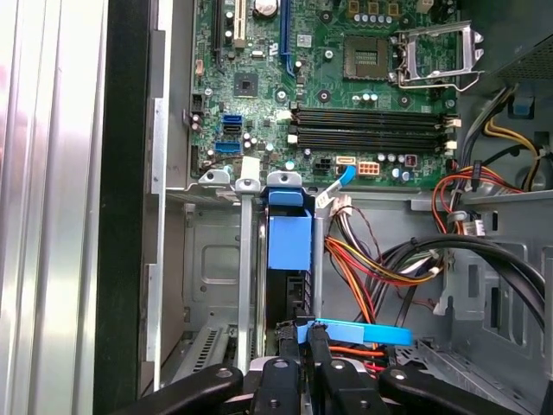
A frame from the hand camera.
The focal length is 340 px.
### From this vantage point, how far off is the disk at 289,245 in centimeters? Round it. Tell me briefly.
Looks like 17 centimeters.

### Which is nearer in depth, the point at 329,367 or the point at 172,263? Tell me briefly.
The point at 329,367 is closest.

### Less than 40 centimeters between the lens and the point at 169,33? Write 1 for yes and 0 for no.
1

### Estimate the distance from the camera to the point at 467,399. (in centimeters) Round it. Tell me briefly.
Depth: 10 centimeters.

### Distance from the point at 380,89 to the disk at 289,245 in centimeters? Round it. Tell me briefly.
Close to 22 centimeters.

### What depth does the camera see the point at 495,75 at in centimeters? Round it. Tell me briefly.
Somewhere near 29 centimeters.

### How far does the camera sit from the point at 380,89 in centimeters? Round it. Tell me briefly.
It's roughly 32 centimeters from the lens.

### What's the depth of the point at 537,264 in this frame in centimeters? Round it. Tell me briefly.
The camera is 22 centimeters from the point at 537,264.

